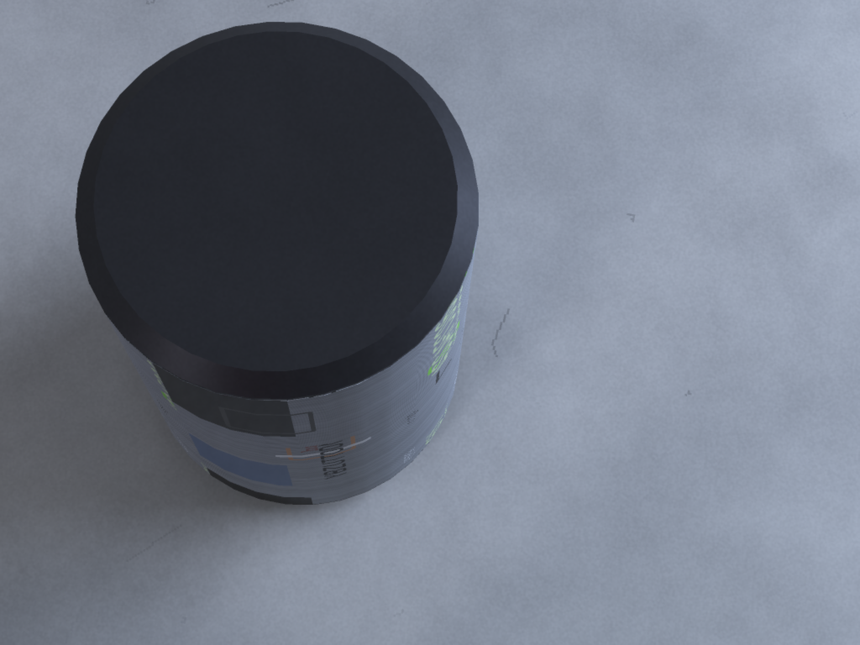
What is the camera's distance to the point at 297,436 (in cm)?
32.6

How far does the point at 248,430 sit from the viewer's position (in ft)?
1.064

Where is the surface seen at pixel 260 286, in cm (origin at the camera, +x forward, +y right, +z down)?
(30.0, -3.0, -0.6)

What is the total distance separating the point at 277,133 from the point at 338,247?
0.025 metres

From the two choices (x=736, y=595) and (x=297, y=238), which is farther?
(x=736, y=595)

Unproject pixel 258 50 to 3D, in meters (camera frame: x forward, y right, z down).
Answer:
(0.313, -0.032, -0.051)

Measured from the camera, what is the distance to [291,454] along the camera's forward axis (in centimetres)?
34.3

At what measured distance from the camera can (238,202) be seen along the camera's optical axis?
305mm

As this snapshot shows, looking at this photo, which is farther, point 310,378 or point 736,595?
point 736,595

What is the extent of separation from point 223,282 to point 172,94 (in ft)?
0.125

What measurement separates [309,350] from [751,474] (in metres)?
0.149

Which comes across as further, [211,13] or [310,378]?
[211,13]

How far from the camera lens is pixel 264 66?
1.025ft

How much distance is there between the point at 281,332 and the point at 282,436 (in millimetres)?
35

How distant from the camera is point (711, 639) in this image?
393 millimetres

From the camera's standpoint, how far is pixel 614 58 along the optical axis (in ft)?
1.428

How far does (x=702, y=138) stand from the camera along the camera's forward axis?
1.409 ft

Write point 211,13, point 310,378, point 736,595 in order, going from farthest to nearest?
point 211,13, point 736,595, point 310,378

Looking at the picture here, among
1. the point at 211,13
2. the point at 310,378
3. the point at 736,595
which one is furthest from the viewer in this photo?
the point at 211,13

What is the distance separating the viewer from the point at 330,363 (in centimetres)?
29.6

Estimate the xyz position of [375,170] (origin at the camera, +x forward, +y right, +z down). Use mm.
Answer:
(307, -10, -28)

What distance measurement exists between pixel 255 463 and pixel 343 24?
136 mm
